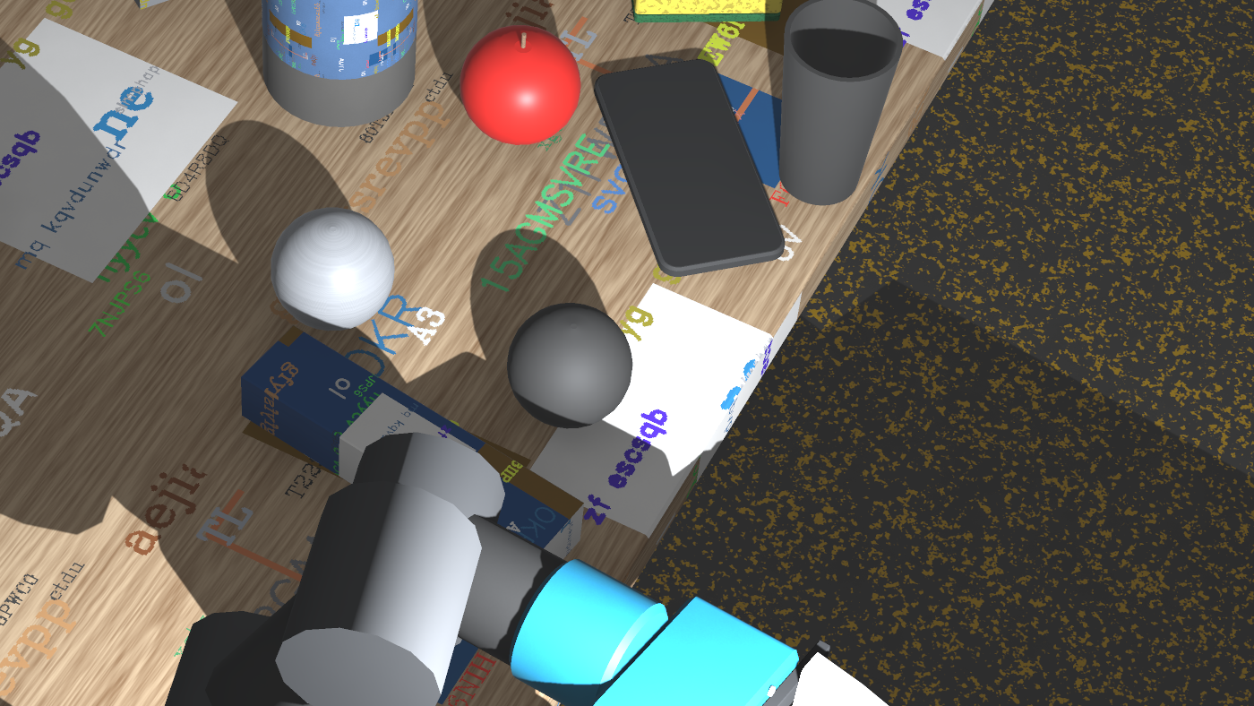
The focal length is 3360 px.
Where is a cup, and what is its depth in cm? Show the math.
Position in the image: (833, 94)
Edge pixels: (782, 100), (883, 104)
Span in pixels = sqrt((883 - 782)^2 + (104 - 100)^2) = 101 px
Actual span: about 5.6 cm
Distance from the camera = focal length * actual span / span in pixels = 3360 * 5.6 / 101 = 186.3 cm
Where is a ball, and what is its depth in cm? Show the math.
Position in the image: (570, 365)
Edge pixels: (507, 365), (631, 365)
Span in pixels = 631 - 507 = 124 px
Actual span: about 6.5 cm
Distance from the camera = focal length * actual span / span in pixels = 3360 * 6.5 / 124 = 176.1 cm
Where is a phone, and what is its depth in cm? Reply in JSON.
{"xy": [688, 167], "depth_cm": 190.8}
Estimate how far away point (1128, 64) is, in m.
2.968
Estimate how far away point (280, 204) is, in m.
1.879
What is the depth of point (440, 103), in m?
1.935
